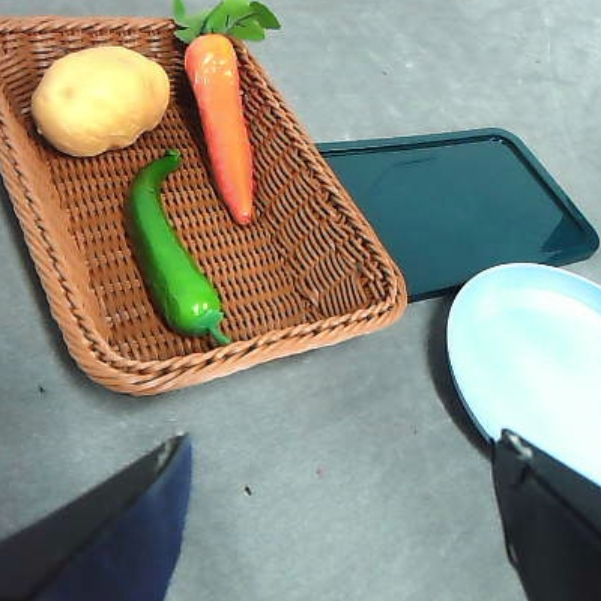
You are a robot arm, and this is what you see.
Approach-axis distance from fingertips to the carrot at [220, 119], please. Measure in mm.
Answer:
approx. 372 mm
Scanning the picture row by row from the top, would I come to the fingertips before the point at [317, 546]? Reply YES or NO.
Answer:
YES
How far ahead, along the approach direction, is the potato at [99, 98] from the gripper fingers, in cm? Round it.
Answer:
approx. 34 cm
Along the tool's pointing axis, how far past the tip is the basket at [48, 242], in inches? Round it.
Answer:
approx. 9 in
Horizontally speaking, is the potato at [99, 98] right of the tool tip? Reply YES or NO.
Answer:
NO
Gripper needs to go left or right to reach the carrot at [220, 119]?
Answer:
left
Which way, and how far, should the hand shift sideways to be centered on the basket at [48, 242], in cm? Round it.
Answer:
15 cm to the left
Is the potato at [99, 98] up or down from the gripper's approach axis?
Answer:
up
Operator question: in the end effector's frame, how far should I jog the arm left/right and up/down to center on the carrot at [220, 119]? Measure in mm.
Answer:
86 mm to the left / 34 mm up
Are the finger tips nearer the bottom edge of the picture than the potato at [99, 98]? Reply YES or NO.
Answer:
YES
